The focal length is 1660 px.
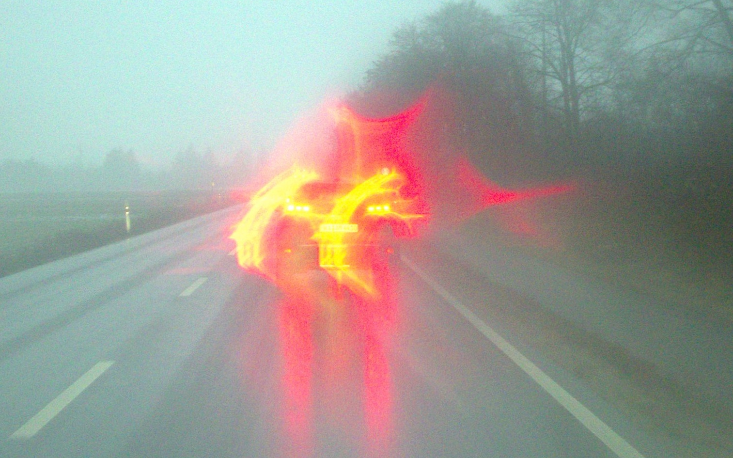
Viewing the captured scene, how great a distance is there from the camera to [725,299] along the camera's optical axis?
25.2 meters

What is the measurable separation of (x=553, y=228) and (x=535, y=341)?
28825mm

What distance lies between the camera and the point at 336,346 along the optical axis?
871 inches

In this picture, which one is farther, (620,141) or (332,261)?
(620,141)

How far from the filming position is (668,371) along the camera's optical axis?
14.5m

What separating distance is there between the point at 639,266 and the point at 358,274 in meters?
11.0

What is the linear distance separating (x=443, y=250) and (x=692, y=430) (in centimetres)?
1125

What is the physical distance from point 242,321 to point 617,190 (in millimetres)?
16631

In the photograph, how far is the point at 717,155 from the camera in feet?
89.4

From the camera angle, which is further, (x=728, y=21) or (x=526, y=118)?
(x=526, y=118)

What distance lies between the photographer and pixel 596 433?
1053 cm

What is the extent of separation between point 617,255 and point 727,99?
9441 millimetres

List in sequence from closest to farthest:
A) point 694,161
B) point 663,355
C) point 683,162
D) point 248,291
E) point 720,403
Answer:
point 720,403, point 663,355, point 248,291, point 694,161, point 683,162

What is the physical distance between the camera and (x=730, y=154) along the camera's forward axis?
26757 mm

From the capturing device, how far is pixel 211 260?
22165mm

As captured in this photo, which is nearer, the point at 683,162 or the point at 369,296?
the point at 369,296

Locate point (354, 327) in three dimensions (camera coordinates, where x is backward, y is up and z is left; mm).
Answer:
(-22118, -1302, 157)

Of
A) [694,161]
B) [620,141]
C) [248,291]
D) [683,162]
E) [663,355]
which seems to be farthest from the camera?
[620,141]

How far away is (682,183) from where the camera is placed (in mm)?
29566

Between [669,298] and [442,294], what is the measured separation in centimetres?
506

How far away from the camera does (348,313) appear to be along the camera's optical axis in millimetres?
22527

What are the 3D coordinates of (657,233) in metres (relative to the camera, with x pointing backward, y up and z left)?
(-32.71, -0.09, -5.71)

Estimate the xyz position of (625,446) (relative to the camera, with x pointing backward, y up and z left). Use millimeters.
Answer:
(-9693, -1257, -1506)
